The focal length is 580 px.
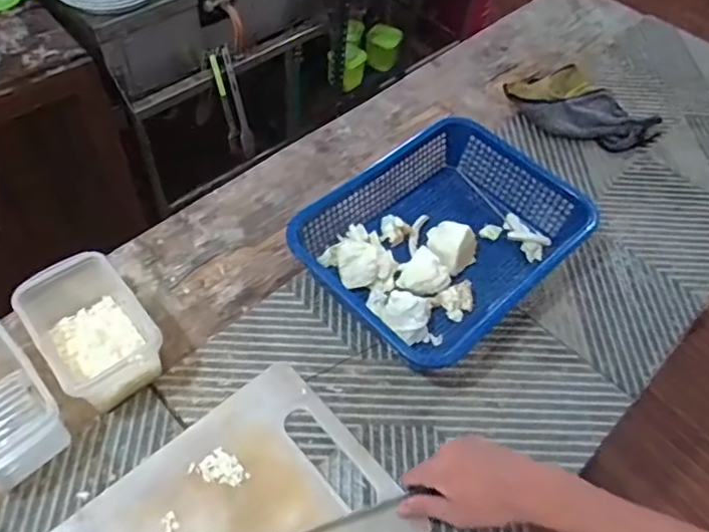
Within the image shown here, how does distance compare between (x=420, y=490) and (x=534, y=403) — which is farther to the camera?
(x=534, y=403)

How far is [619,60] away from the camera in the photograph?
1.058m

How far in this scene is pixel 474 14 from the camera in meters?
2.045

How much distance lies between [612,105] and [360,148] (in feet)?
1.360

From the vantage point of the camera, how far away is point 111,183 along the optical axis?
131.5 centimetres

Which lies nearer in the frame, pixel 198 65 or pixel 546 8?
pixel 546 8

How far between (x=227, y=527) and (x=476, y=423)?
290 millimetres

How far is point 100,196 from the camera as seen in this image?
1.311m

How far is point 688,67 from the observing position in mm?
1082

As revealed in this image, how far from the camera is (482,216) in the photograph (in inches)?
33.35

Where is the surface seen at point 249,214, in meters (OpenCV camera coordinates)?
(-0.147, -0.073, 0.811)

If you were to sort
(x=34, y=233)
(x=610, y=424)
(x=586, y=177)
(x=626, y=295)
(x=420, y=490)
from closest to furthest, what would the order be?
(x=420, y=490)
(x=610, y=424)
(x=626, y=295)
(x=586, y=177)
(x=34, y=233)

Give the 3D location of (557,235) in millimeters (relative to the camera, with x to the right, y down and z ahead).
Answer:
(277, -42, 799)

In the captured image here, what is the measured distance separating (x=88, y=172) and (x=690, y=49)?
1.238 meters

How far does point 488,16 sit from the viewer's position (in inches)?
79.78

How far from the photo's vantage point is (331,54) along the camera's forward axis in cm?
157.4

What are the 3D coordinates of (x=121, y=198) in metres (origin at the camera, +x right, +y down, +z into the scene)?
(-0.547, -0.159, 1.349)

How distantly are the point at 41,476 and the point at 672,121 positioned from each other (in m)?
1.013

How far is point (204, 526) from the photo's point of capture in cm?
57.8

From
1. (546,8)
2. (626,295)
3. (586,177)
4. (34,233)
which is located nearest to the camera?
(626,295)

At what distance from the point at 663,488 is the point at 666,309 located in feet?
3.482

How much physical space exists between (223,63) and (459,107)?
0.646 m

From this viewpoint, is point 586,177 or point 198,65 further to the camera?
point 198,65
